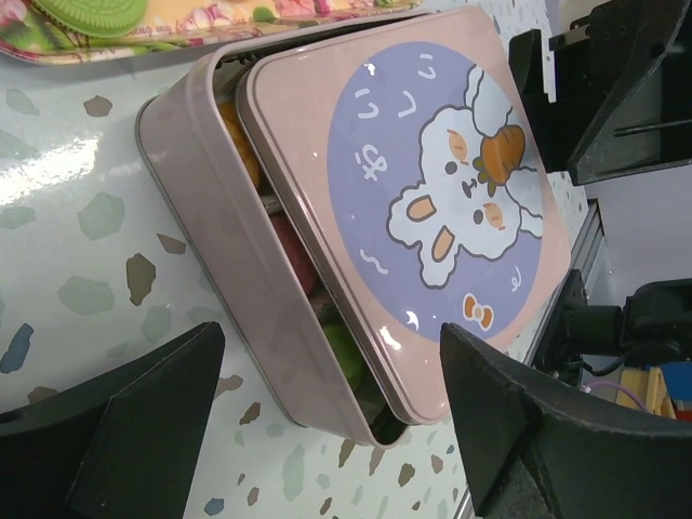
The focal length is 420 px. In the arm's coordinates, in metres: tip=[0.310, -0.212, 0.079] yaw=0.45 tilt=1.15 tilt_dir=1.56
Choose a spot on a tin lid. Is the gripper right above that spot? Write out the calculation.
Tin lid: pixel (390, 134)
Spot straight below the gripper: (251, 328)
Offset right in the picture: about 0.045 m
Offset up in the picture: about 0.089 m
Picture right, in the arm's axes = (cos(yaw), sin(yaw)) = (cos(0.45), sin(0.45)) = (0.900, 0.435)
Picture up, in the arm's axes = (-sin(yaw), cos(yaw)) = (-0.435, 0.900)
Move = offset right * picture right + offset up * picture up = 0.045 * (0.900, 0.435) + 0.089 * (-0.435, 0.900) = (0.002, 0.100) m
Target = tip + move = (0.310, -0.212) + (0.002, 0.100) = (0.312, -0.112) m
Distance to move = sqrt(0.002^2 + 0.100^2) = 0.100 m
Lined up (within 0.02 m)? 0.100 >= 0.02, so no
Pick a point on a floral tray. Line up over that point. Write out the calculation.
Floral tray: pixel (178, 24)
Spot straight below the gripper: (251, 328)
Offset right in the picture: about -0.033 m
Offset up in the picture: about 0.131 m
Picture right, in the arm's axes = (cos(yaw), sin(yaw)) = (cos(0.45), sin(0.45)) = (0.900, 0.435)
Picture up, in the arm's axes = (-sin(yaw), cos(yaw)) = (-0.435, 0.900)
Move = offset right * picture right + offset up * picture up = -0.033 * (0.900, 0.435) + 0.131 * (-0.435, 0.900) = (-0.087, 0.104) m
Target = tip + move = (0.310, -0.212) + (-0.087, 0.104) = (0.223, -0.108) m
Distance to move = sqrt((-0.087)^2 + 0.104^2) = 0.136 m
Lined up already (within 0.02 m)? 0.136 >= 0.02, so no
